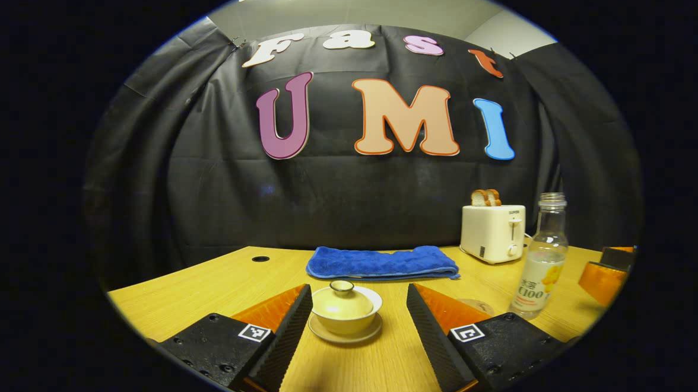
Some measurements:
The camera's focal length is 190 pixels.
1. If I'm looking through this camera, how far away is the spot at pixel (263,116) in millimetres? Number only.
596
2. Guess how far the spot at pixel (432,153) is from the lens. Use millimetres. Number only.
549
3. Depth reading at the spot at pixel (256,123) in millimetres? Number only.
618
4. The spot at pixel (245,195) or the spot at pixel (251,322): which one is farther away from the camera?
spot at pixel (245,195)
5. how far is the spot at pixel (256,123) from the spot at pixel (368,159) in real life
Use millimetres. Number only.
459
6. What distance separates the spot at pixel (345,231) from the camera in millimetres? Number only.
593
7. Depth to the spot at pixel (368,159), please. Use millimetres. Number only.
571
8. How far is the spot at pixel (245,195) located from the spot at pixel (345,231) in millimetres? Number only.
392
